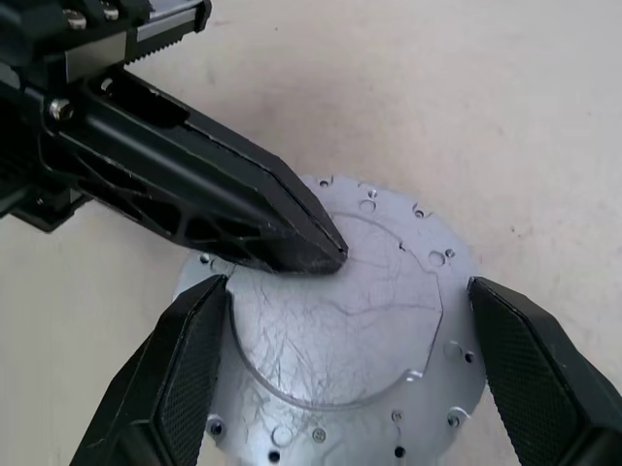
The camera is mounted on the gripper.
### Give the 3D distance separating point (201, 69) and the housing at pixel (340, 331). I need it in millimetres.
Somewhere around 162 millimetres.

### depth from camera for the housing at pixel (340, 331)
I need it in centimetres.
I'd estimate 9.3 centimetres.

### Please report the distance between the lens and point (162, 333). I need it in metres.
I'd say 0.074 metres.

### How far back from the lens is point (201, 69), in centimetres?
Maybe 19.6 centimetres.

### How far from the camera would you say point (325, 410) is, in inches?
About 3.3 inches.

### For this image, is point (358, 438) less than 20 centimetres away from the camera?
Yep.

